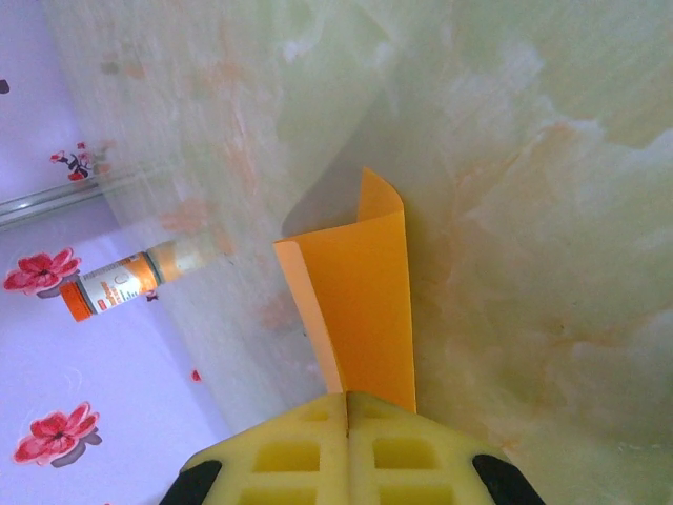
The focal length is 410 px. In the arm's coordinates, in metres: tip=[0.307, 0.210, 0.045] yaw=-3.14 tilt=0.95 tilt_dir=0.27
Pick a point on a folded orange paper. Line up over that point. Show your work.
Folded orange paper: at (363, 304)
Spot straight below the gripper: (445, 344)
Gap right in the image ≈ -0.017 m
Gap up in the image ≈ 0.011 m
Image right, in the arm's axes = (cos(yaw), sin(yaw)) = (cos(-3.14), sin(-3.14)) = (-1.000, -0.002)
Image up, in the arm's axes = (-sin(yaw), cos(yaw)) = (0.002, -1.000)
Move = gap right * image right + gap up * image up = -0.017 * (-1.000, -0.002) + 0.011 * (0.002, -1.000) = (0.017, -0.011) m
Target = tip + move = (0.307, 0.210) + (0.017, -0.011) = (0.324, 0.199) m
Distance to move = sqrt(0.017^2 + (-0.011)^2) = 0.02025 m
Lined up before moving (within 0.02 m)? 0.02025 >= 0.02, so no
